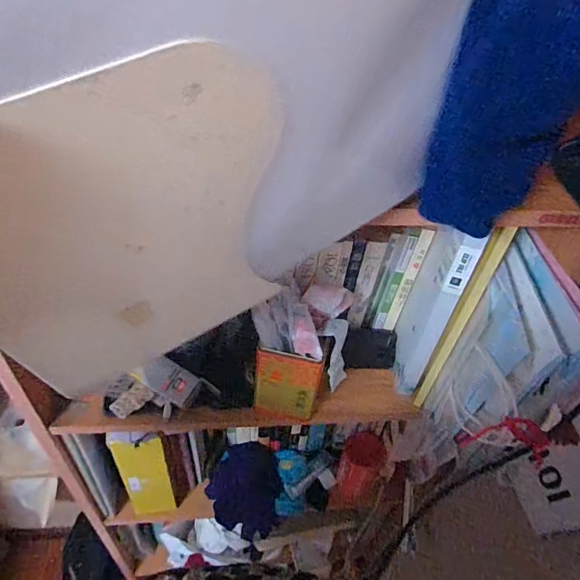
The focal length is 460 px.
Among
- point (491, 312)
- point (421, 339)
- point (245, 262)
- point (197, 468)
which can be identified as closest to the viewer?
point (245, 262)

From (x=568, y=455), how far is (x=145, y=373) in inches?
18.92

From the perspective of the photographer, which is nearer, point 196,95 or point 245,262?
point 196,95

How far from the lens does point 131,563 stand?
39.99 inches

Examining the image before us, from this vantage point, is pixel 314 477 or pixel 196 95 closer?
pixel 196 95

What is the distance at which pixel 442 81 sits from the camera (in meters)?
0.275

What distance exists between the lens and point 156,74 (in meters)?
0.149

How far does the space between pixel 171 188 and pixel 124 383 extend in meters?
0.477

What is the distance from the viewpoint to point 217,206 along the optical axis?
21.6cm

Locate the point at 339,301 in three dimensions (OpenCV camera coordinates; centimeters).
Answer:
(6.0, 1.4, 55.5)

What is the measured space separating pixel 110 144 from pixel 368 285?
0.487 meters

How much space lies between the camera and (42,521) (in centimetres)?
141.1

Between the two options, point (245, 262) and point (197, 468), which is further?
point (197, 468)

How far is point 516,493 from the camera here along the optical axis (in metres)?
0.564

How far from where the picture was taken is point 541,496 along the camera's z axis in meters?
0.527

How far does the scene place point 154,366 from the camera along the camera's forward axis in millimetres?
559

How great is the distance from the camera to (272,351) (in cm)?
52.7

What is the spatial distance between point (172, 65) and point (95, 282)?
11.1 cm

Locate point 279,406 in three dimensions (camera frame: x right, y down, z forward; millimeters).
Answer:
(-14, 150, 590)

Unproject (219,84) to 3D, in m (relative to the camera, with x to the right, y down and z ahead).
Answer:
(-0.025, -0.074, 0.165)

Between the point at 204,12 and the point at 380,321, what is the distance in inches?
21.85

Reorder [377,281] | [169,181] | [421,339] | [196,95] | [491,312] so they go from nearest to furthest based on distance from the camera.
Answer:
[196,95], [169,181], [491,312], [421,339], [377,281]

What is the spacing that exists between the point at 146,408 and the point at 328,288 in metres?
0.282
